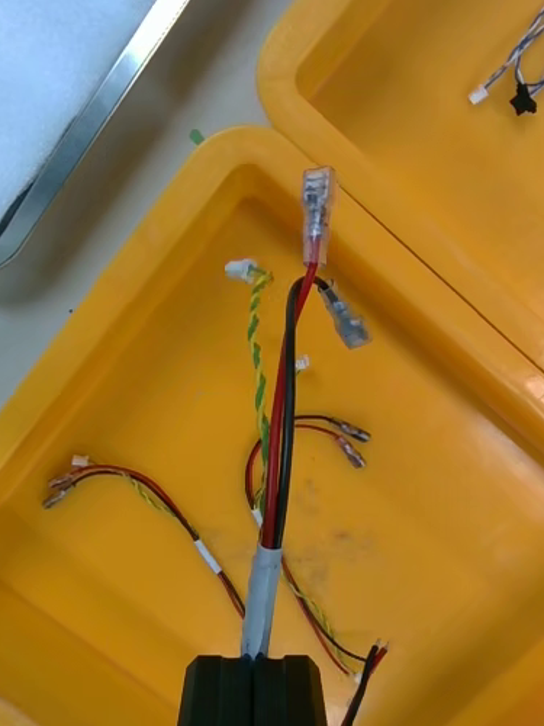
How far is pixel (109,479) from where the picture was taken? Maybe 317mm.
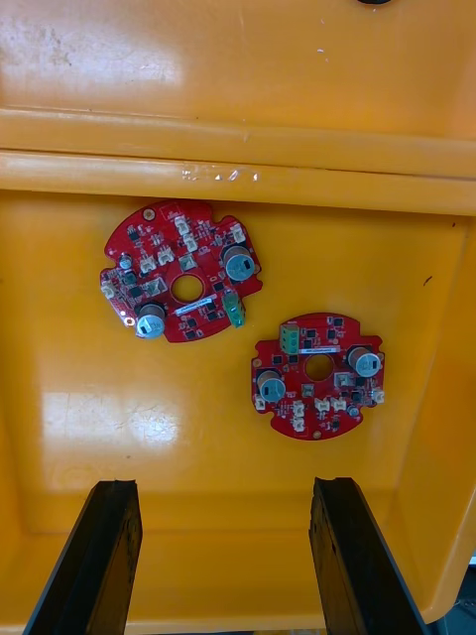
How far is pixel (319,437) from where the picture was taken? Maybe 273mm.
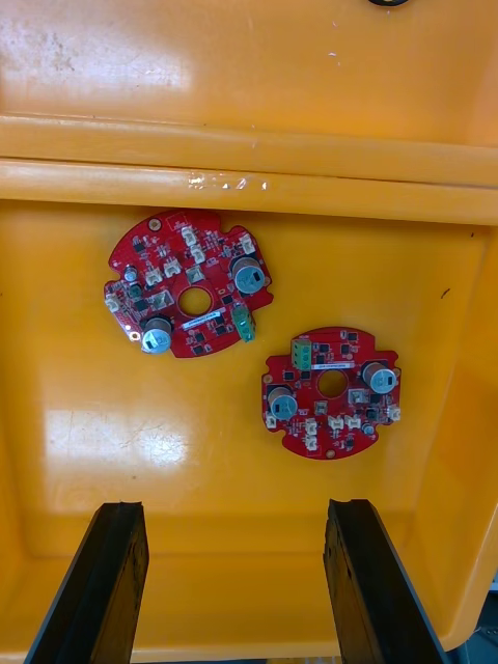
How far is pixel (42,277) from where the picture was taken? Maybe 234mm.
